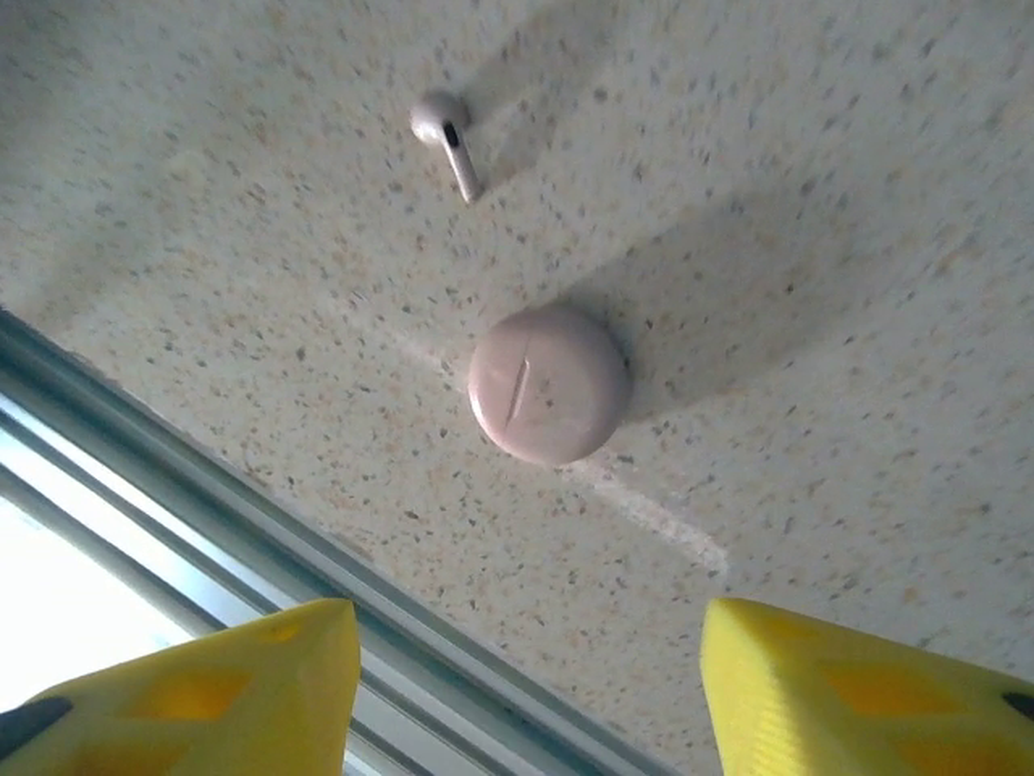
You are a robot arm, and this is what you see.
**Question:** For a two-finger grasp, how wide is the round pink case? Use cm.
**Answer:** about 4.8 cm

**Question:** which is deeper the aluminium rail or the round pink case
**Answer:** the aluminium rail

